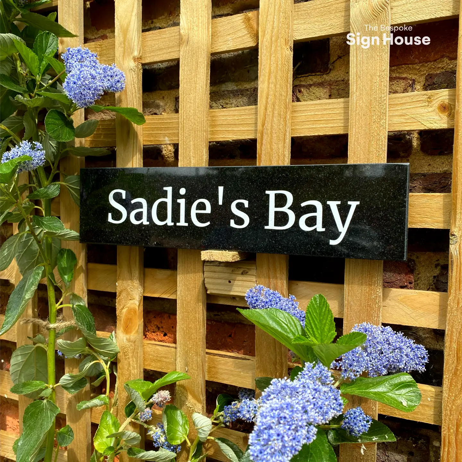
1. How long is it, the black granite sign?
~38.0 centimeters
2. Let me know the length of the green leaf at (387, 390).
~8.0 centimeters
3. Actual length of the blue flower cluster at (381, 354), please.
~9.9 centimeters
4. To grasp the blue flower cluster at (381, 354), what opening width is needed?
~5.1 centimeters
